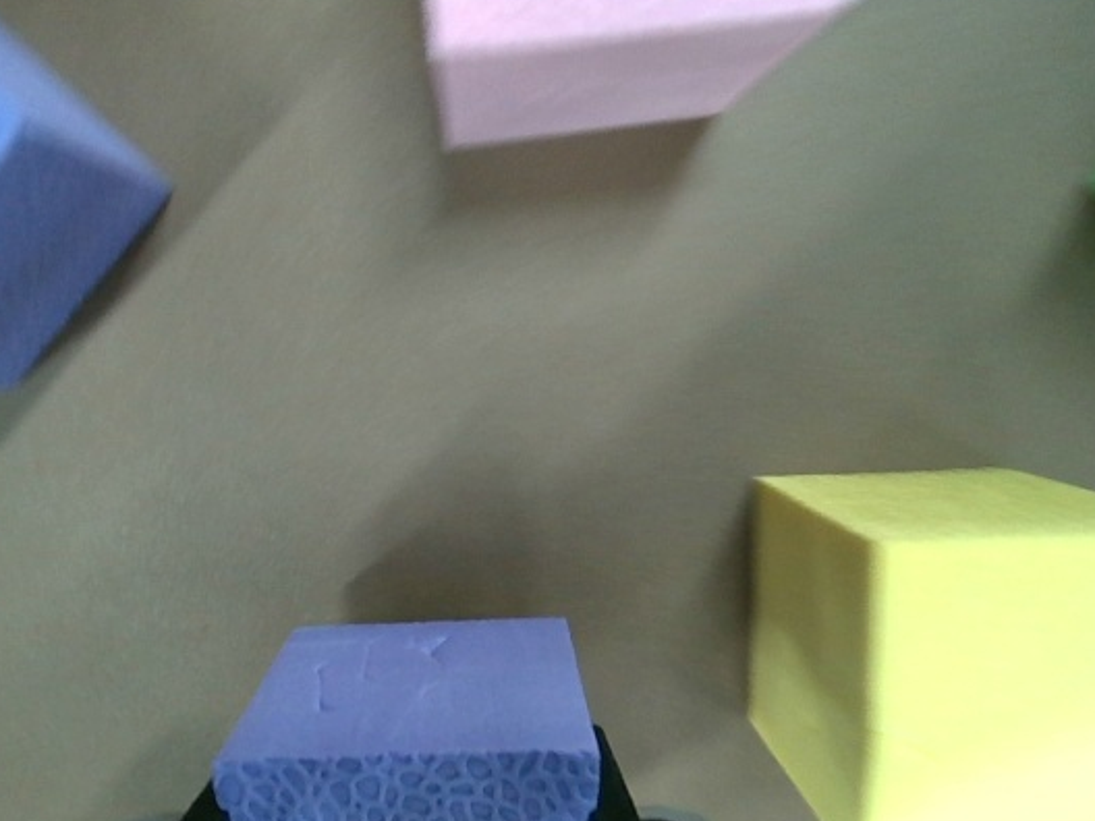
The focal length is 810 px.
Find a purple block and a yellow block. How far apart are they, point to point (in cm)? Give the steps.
Purple block: at (409, 768), depth ≈ 12.0 cm
Yellow block: at (942, 623), depth ≈ 13.4 cm
Offset across the image ≈ 9.0 cm
Depth offset = 13.4 − 12.0 = 1.4 cm
Total distance = √(offset across the image² + depth offset²) = √(9.0² + 1.4²) = 9.1 cm
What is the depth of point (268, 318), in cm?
18.4
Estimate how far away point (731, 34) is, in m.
0.120
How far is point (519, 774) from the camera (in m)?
0.119
